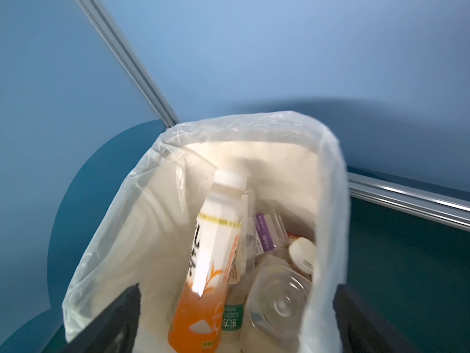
- In the camera image, with column numbers increasing leftward, does the orange-and-white bottle @ [194, 333] have a smaller or larger column number than the gripper?
(1) smaller
(2) larger
- 2
- With the camera held level facing north, which way from centre lies the white bag @ [139, 249], west or east?
(1) east
(2) west
- 2
